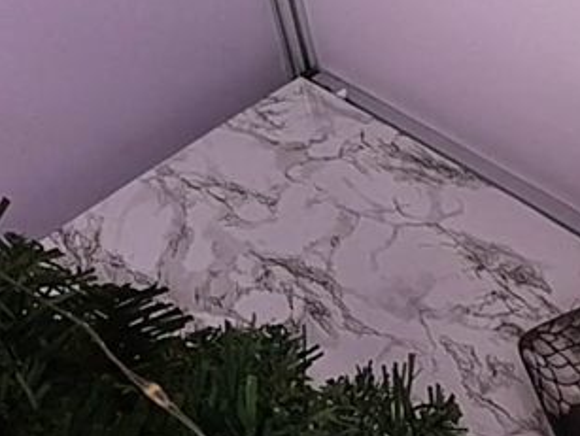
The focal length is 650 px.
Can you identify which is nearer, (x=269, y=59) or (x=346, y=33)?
(x=346, y=33)

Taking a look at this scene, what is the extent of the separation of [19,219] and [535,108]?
0.568 metres

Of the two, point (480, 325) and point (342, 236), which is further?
point (342, 236)

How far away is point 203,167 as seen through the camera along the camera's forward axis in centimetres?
73.0

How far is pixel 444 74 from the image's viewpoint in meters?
0.640

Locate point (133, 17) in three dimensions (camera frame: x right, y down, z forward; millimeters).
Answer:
(-176, -221, 689)

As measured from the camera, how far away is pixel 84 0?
64.4 centimetres

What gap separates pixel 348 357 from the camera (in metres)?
0.516

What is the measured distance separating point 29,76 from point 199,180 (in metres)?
0.219

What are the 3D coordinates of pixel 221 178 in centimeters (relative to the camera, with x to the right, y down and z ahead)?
(-7.4, -4.3, 70.9)

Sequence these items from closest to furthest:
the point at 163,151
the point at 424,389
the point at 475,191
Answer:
1. the point at 424,389
2. the point at 475,191
3. the point at 163,151

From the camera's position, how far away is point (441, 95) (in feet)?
2.180

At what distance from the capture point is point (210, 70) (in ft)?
2.583

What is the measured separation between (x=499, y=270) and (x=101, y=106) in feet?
1.530

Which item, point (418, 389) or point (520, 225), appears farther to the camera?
point (520, 225)

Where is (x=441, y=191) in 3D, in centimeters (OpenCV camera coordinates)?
(14.7, -2.5, 62.1)

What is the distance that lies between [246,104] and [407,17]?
27.9cm

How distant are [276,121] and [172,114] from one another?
0.430 feet

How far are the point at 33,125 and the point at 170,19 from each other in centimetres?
19.9

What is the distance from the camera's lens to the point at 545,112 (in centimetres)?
54.7

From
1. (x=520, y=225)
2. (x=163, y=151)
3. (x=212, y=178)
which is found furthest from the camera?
(x=163, y=151)

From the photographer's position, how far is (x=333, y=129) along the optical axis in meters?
0.728

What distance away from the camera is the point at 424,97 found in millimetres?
689
